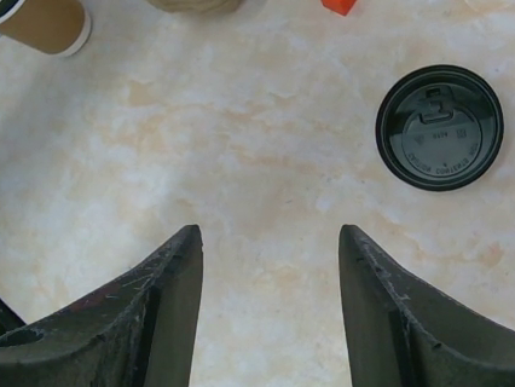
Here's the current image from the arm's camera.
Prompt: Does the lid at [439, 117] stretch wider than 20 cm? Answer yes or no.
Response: no

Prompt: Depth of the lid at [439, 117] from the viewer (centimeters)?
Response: approx. 39.7 cm

